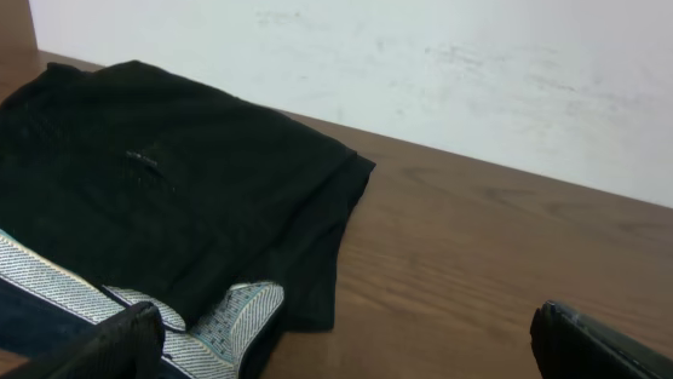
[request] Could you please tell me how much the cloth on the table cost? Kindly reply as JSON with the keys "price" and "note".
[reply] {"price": null, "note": "The price can't be told from the photo."}
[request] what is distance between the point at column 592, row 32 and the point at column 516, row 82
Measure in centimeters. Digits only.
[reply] 11.0
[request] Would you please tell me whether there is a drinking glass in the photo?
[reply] No, there is no drinking glass in the photo.
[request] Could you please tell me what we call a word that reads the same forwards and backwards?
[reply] A palindrome
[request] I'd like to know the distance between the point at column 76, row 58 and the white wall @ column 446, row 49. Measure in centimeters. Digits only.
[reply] 57.2
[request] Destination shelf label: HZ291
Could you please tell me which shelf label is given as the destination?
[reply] The destination shelf label is HZ291.
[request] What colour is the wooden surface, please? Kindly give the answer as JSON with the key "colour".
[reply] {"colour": "brown"}
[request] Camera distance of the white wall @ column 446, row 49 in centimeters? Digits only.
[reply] 53.8
